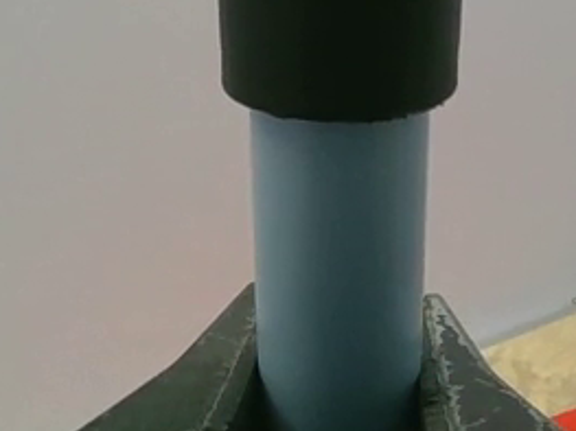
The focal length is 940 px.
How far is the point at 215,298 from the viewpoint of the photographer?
696 mm

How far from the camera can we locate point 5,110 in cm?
57.8

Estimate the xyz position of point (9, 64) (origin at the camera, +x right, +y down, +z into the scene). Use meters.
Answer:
(-0.162, -0.090, 0.570)

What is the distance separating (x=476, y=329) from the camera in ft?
2.774

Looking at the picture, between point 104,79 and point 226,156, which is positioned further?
point 226,156

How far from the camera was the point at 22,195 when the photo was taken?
23.69 inches

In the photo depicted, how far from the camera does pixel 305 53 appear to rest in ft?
0.302

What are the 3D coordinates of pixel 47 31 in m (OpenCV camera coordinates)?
(-0.142, -0.110, 0.573)

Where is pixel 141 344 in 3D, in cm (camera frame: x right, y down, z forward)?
(-9.9, 8.9, 67.7)

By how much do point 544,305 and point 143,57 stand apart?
1.552 feet

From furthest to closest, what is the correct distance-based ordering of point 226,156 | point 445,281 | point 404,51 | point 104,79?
point 445,281, point 226,156, point 104,79, point 404,51

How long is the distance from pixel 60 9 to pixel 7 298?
0.605 ft

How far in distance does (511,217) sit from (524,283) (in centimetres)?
7.4

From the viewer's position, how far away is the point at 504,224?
0.824 meters

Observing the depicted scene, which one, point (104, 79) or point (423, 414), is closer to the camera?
point (423, 414)

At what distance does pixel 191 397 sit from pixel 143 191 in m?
0.547

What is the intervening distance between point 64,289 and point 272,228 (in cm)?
55.3

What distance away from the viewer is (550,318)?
87.8cm

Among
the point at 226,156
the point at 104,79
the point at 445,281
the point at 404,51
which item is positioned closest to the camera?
the point at 404,51

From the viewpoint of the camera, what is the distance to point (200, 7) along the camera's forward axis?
61.4 centimetres

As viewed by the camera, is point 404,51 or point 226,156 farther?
point 226,156

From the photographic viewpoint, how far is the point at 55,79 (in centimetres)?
58.6

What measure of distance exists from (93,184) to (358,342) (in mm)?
534
